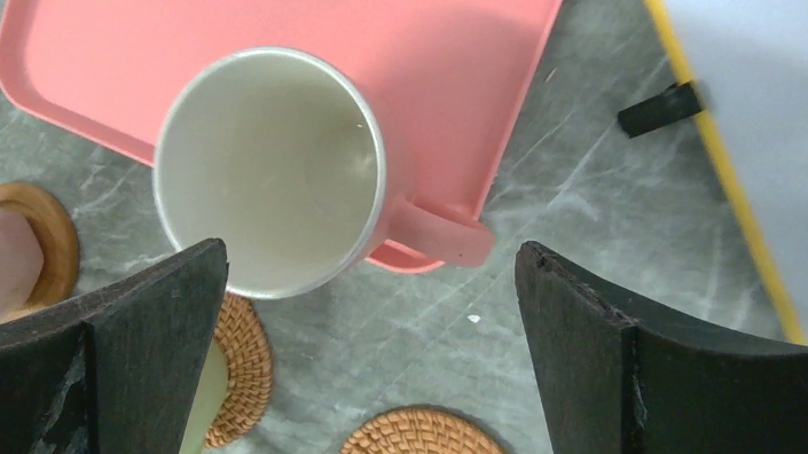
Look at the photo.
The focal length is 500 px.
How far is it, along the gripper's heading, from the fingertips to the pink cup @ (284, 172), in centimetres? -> 7.5 cm
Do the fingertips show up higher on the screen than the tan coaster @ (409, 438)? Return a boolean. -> true
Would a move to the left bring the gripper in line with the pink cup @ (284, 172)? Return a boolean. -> true
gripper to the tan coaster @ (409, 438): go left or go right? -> right
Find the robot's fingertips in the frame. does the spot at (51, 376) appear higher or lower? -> lower
